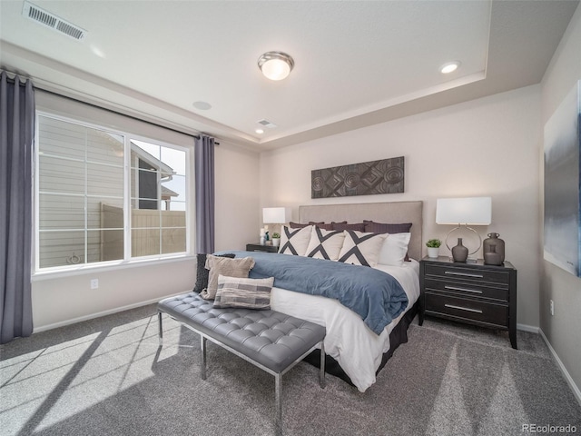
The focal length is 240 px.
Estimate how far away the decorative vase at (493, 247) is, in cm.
245.7
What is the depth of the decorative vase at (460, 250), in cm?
257.8
